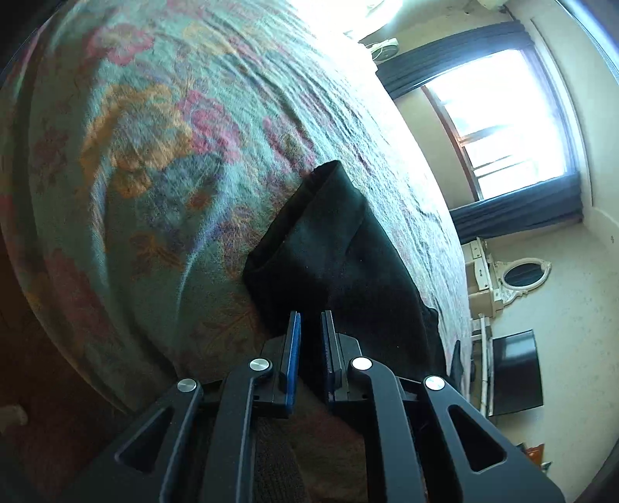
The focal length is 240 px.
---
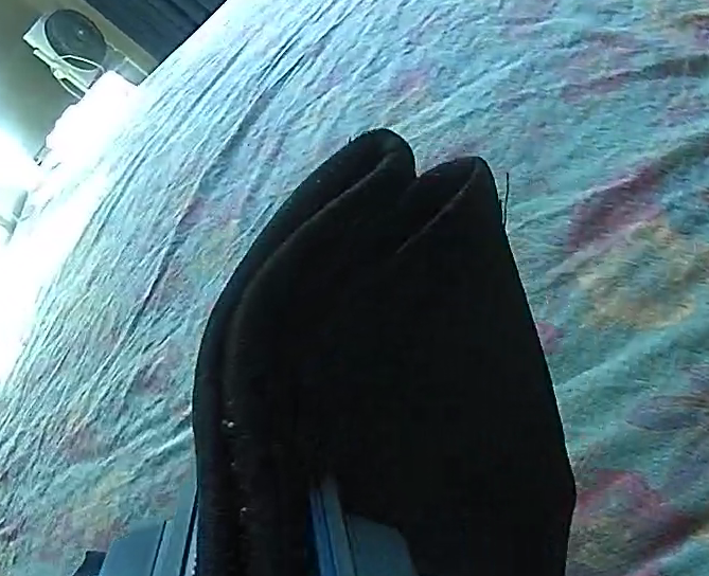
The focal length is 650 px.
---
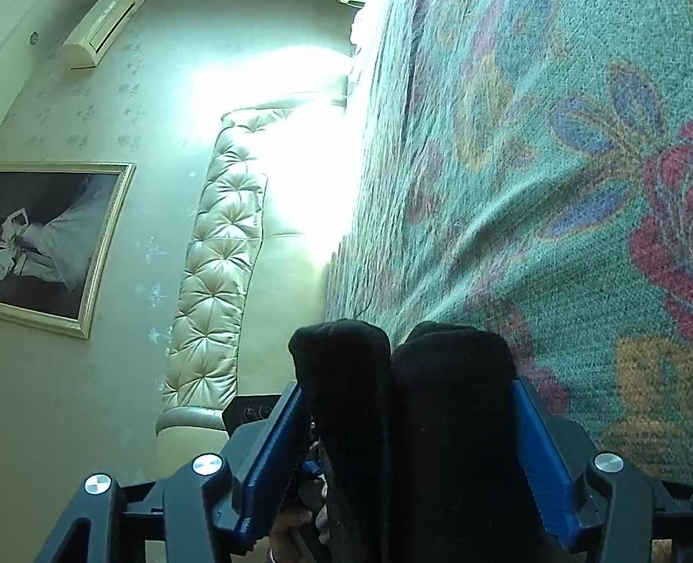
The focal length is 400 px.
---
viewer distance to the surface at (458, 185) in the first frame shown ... 268.3 cm
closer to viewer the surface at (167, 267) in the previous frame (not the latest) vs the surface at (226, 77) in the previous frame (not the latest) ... the surface at (167, 267) in the previous frame (not the latest)
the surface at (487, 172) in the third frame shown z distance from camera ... 17.7 cm
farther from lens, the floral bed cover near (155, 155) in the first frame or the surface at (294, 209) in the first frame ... the surface at (294, 209) in the first frame
